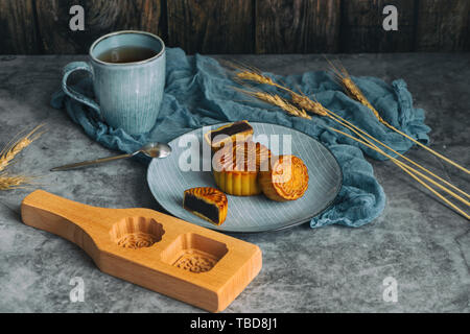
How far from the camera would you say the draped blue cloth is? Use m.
approximately 1.141 metres
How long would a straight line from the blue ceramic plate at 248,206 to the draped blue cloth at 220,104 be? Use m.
approximately 0.197 metres
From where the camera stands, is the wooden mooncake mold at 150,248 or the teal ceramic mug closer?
the wooden mooncake mold
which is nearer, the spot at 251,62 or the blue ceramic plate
the blue ceramic plate
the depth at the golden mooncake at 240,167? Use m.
approximately 0.980 metres
